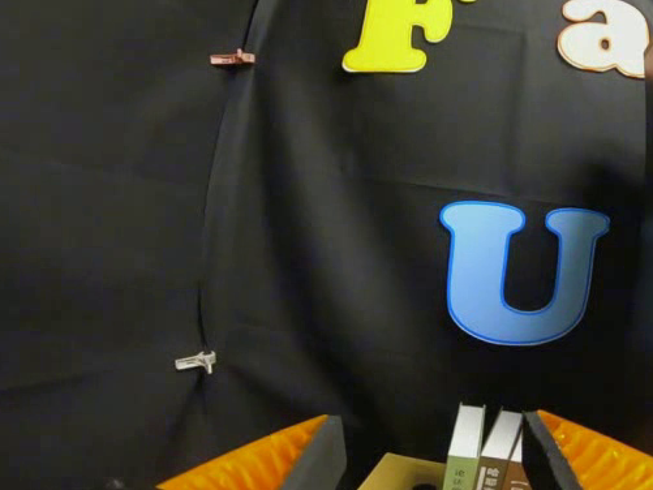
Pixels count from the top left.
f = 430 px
| the spot at (197, 159) depth | 30.5 inches |
| the spot at (185, 347) camera distance | 30.3 inches |
| measured depth of the spot at (617, 283) | 27.4 inches |
| direct distance the spot at (227, 175)–the spot at (497, 119) | 22.5 inches |
